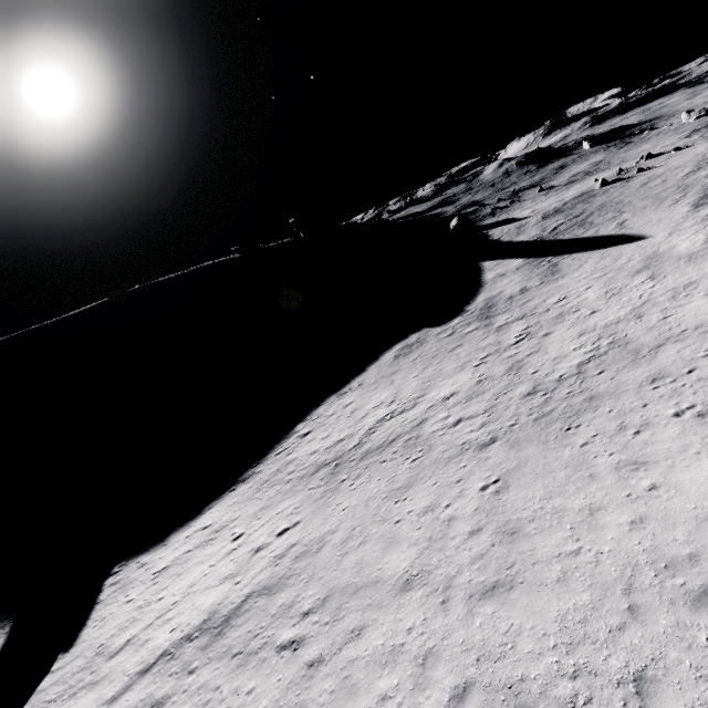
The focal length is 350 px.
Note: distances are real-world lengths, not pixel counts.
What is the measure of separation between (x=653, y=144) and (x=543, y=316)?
3196 inches

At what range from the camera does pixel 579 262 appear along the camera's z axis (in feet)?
105

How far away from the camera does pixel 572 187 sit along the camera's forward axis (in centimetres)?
6819

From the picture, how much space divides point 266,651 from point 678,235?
3605 centimetres

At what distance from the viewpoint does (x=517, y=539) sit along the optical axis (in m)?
10.0

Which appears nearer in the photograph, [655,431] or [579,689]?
[579,689]

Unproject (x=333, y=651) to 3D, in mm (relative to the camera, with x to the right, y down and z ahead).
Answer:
(-560, 8122, 9680)

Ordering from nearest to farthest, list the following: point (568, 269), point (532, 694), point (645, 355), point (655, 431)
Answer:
point (532, 694), point (655, 431), point (645, 355), point (568, 269)

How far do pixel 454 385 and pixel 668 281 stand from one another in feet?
46.3

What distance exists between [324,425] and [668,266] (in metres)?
25.2

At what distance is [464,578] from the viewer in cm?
973

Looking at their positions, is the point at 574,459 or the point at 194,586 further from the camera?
the point at 194,586

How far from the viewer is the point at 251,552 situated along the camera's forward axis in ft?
53.6

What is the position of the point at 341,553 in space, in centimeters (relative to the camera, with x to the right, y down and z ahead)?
(-47, 734, 1302)

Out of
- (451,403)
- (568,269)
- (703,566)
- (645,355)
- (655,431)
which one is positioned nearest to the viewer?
(703,566)

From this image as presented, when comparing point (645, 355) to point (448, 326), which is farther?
point (448, 326)

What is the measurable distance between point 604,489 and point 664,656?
4340 millimetres

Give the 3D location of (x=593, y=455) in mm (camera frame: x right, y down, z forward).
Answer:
(7791, 3293, 11516)

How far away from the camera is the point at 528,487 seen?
11539 mm

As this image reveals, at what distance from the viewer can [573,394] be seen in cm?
1507

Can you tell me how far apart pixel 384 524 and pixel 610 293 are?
70.6ft

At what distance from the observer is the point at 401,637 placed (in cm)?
908

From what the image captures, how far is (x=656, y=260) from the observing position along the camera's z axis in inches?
976
